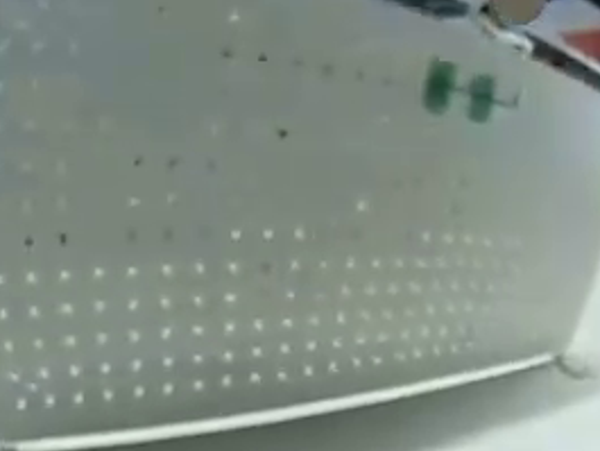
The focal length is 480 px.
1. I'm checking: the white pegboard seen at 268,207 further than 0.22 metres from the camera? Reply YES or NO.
YES
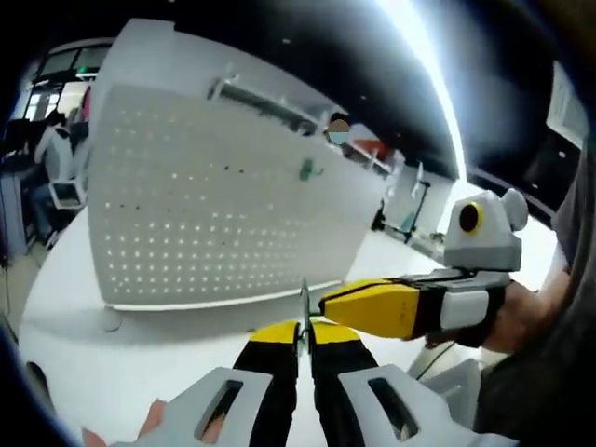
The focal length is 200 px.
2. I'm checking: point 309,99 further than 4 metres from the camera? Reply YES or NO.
NO
